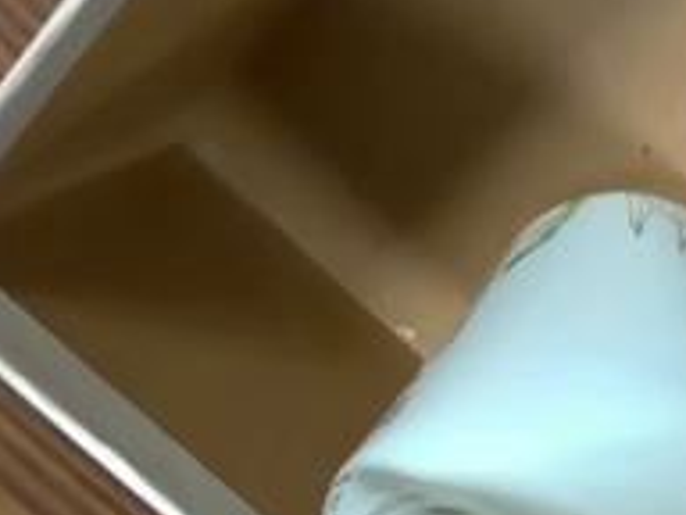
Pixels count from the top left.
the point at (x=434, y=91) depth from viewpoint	233 mm.
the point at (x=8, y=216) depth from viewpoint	179 mm.
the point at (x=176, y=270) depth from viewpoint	205 mm.
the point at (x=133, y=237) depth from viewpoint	203 mm.
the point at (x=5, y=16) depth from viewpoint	251 mm.
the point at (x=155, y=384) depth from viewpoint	173 mm.
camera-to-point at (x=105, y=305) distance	179 mm.
